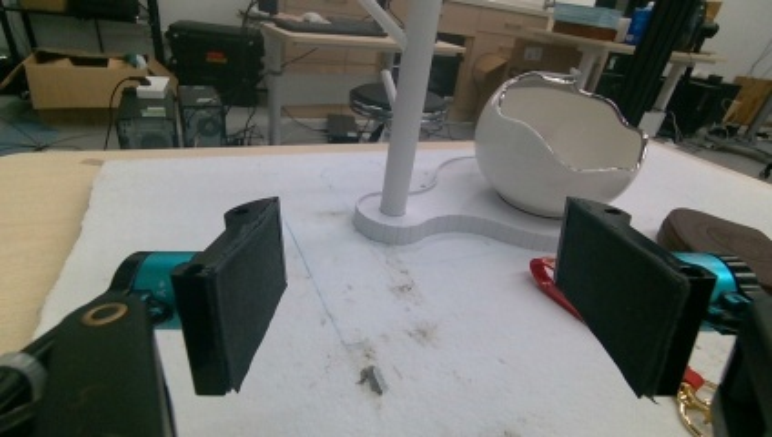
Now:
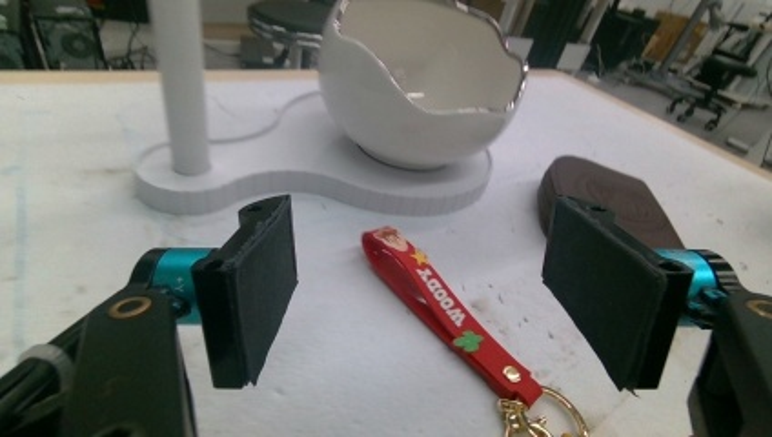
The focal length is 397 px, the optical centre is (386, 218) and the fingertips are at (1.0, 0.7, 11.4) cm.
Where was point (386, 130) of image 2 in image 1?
[538, 184]
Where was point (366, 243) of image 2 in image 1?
[534, 267]
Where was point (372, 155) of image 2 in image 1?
[516, 205]
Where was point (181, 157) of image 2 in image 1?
[391, 202]
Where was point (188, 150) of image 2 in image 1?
[399, 196]
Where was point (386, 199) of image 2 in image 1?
[537, 238]
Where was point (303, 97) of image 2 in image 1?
[447, 162]
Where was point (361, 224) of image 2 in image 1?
[519, 257]
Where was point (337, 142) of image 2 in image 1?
[486, 195]
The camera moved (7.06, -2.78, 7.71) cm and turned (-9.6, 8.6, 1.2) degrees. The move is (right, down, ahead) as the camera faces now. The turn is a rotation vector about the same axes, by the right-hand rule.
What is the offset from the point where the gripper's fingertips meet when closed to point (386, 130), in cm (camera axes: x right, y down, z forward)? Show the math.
Match in image 1: (538, 184)
Lens distortion: small
Without the rotation = (538, 184) rotated by (9.6, -8.6, -1.2) degrees = (475, 116)
Shift in x = 475 - 386 = 89 px
Pixels from centre = 475 - 386 = 89 px
Depth = (focal length * move right - pixels from centre * move ahead) / shift = (397 * 7.06 - 89 * 7.71) / 89 = (2802.82 - 686.19) / 89 = 2116.63 / 89 = 23.8 cm
Right of the camera = (x - centre x) * depth / focal length = (386 - 386) * 23.8 / 397 = 0.0 cm
Down from the camera = (y - centre y) * depth / focal length = (130 - 218) * 23.8 / 397 = -5.3 cm
From the fingertips = (right, down, depth) - fingertips = (0.0, -5.3, 23.8) - (1.0, 0.7, 11.4) = (-1.0, -6.0, 12.4) cm
If I closed now, would that point be between the fingertips? no
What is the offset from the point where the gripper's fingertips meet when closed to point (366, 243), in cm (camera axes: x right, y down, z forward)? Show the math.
Match in image 1: (534, 267)
Lens distortion: small
Without the rotation = (534, 267) rotated by (9.6, -8.6, -1.2) degrees = (469, 197)
Shift in x = 469 - 366 = 103 px
Pixels from centre = 469 - 386 = 83 px
Depth = (focal length * move right - pixels from centre * move ahead) / shift = (397 * 7.06 - 83 * 7.71) / 103 = (2802.82 - 639.93) / 103 = 2162.89 / 103 = 21.0 cm
Right of the camera = (x - centre x) * depth / focal length = (366 - 386) * 21.0 / 397 = -1.1 cm
Down from the camera = (y - centre y) * depth / focal length = (243 - 218) * 21.0 / 397 = 1.3 cm
From the fingertips = (right, down, depth) - fingertips = (-1.1, 1.3, 21.0) - (1.0, 0.7, 11.4) = (-2.1, 0.6, 9.6) cm
If I closed now, would that point be between the fingertips? no
